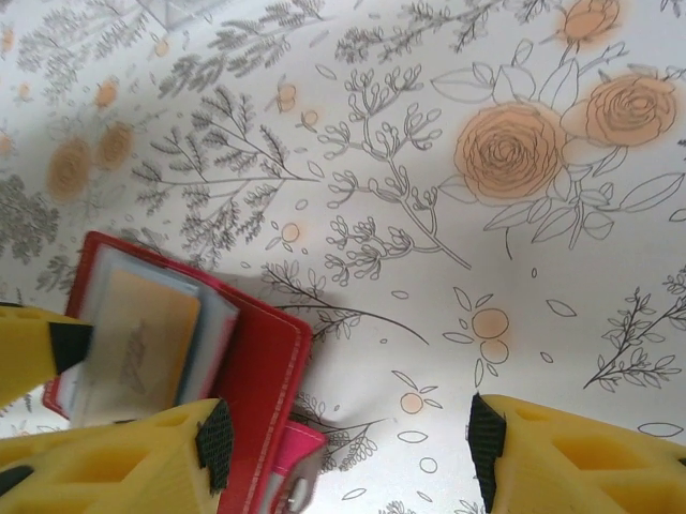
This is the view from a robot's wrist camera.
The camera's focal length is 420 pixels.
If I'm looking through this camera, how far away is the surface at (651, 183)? 13.9 centimetres
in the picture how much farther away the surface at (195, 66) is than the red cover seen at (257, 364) 5.9 centimetres
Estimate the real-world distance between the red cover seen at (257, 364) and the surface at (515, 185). 12.3 centimetres
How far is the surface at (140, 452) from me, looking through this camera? 6.9 centimetres
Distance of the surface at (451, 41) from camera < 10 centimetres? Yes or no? no
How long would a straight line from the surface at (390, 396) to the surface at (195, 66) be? 20.1 centimetres
